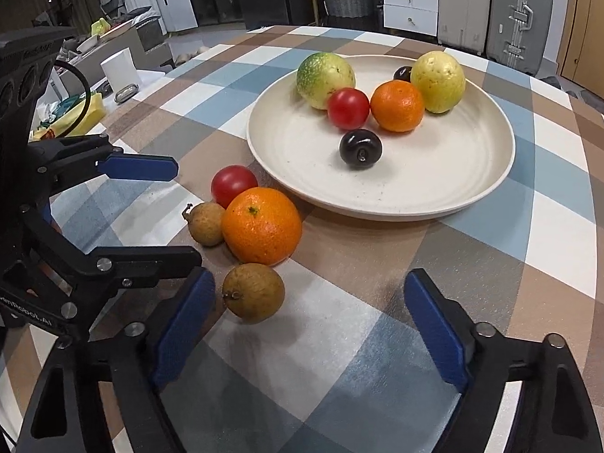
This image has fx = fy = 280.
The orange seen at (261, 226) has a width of 0.04 m.
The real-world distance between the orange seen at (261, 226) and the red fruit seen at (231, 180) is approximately 0.04 m.
